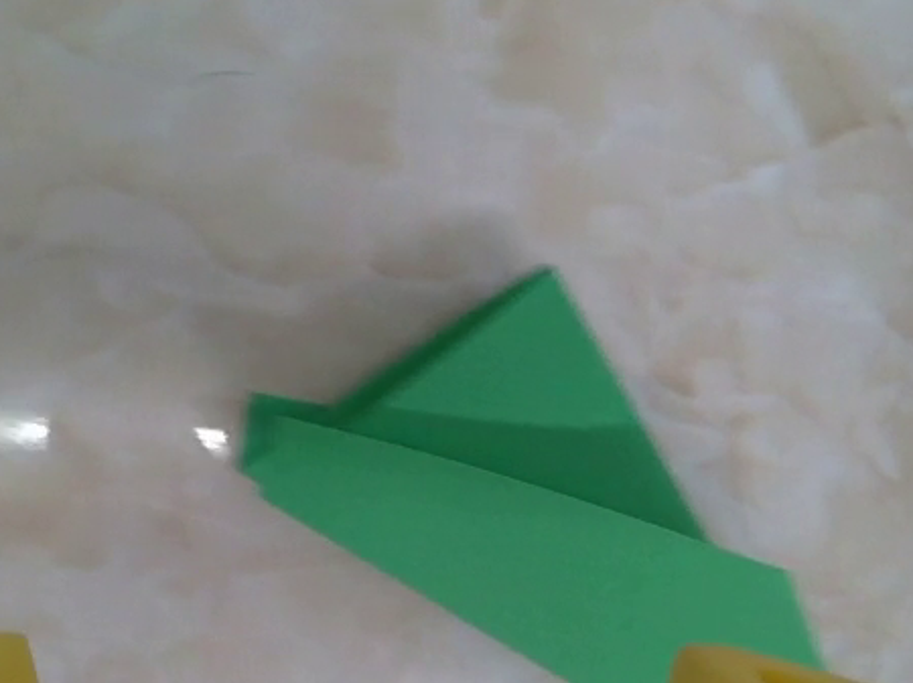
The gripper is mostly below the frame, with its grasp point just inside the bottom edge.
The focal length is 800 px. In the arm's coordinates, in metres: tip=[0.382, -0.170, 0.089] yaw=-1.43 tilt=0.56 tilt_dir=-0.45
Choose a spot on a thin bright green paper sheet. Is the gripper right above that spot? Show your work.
Thin bright green paper sheet: at (494, 471)
Where the gripper would land: (233, 552)
Offset right in the image ≈ 0.046 m
Offset up in the image ≈ 0.019 m
Image right, in the arm's axes = (cos(yaw), sin(yaw)) = (cos(-1.43), sin(-1.43)) = (0.140, -0.990)
Image up, in the arm's axes = (-sin(yaw), cos(yaw)) = (0.990, 0.140)
Move = offset right * image right + offset up * image up = 0.046 * (0.140, -0.990) + 0.019 * (0.990, 0.140) = (0.025, -0.043) m
New position = tip + move = (0.382, -0.170) + (0.025, -0.043) = (0.407, -0.213) m
Length of the move = sqrt(0.025^2 + (-0.043)^2) = 0.050 m
Lined up (within 0.02 m)? 0.050 >= 0.02, so no
